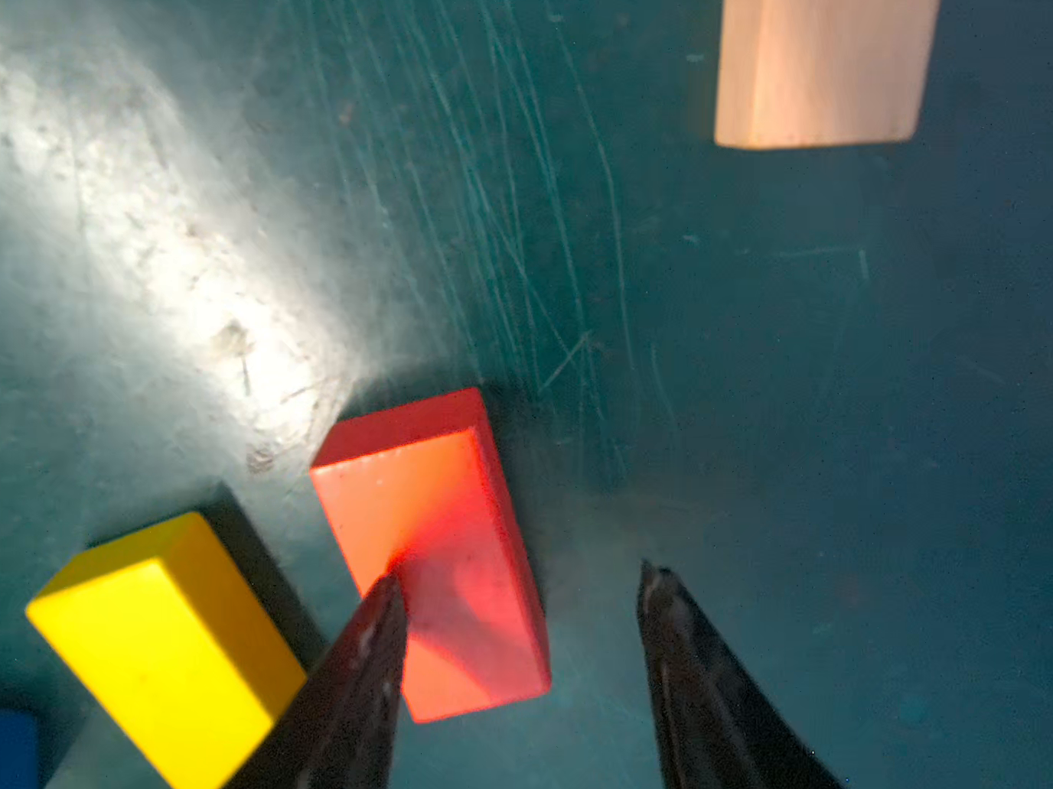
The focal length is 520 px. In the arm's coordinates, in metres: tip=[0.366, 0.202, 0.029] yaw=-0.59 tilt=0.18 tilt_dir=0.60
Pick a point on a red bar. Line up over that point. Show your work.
Red bar: pixel (432, 547)
Spot straight below the gripper: (533, 602)
Error right in the image ≈ -0.019 m
Error up in the image ≈ 0.012 m
Image right, in the arm's axes = (cos(yaw), sin(yaw)) = (cos(-0.59), sin(-0.59)) = (0.831, -0.556)
Image up, in the arm's axes = (-sin(yaw), cos(yaw)) = (0.556, 0.831)
Move = error right * image right + error up * image up = -0.019 * (0.831, -0.556) + 0.012 * (0.556, 0.831) = (-0.009, 0.021) m
Goal = tip + move = (0.366, 0.202) + (-0.009, 0.021) = (0.357, 0.223) m
Distance to move = sqrt((-0.009)^2 + 0.021^2) = 0.023 m
Lined up before moving (within 0.02 m)? 0.023 >= 0.02, so no
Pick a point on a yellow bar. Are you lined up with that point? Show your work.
Yellow bar: pixel (161, 642)
Spot straight below the gripper: (533, 602)
Error right in the image ≈ -0.074 m
Error up in the image ≈ -0.008 m
Image right, in the arm's axes = (cos(yaw), sin(yaw)) = (cos(-0.59), sin(-0.59)) = (0.831, -0.556)
Image up, in the arm's axes = (-sin(yaw), cos(yaw)) = (0.556, 0.831)
Move = error right * image right + error up * image up = -0.074 * (0.831, -0.556) + (-0.008) * (0.556, 0.831) = (-0.066, 0.034) m
Goal = tip + move = (0.366, 0.202) + (-0.066, 0.034) = (0.300, 0.236) m
Distance to move = sqrt((-0.066)^2 + 0.034^2) = 0.074 m
Lined up (within 0.02 m)? 0.074 >= 0.02, so no
